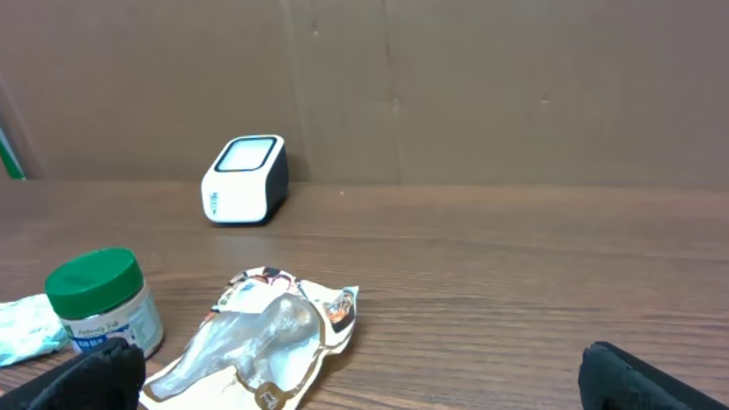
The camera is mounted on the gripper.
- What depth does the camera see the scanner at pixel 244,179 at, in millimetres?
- I'd say 565 millimetres.
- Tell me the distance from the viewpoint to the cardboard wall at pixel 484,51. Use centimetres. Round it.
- 54 centimetres from the camera.
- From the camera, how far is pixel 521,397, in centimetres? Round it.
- Roughly 30 centimetres.
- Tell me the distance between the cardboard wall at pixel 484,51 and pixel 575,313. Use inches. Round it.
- About 13 inches.
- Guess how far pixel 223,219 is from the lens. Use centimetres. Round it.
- Roughly 58 centimetres from the viewpoint.
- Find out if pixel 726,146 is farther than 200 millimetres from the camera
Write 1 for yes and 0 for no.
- 1
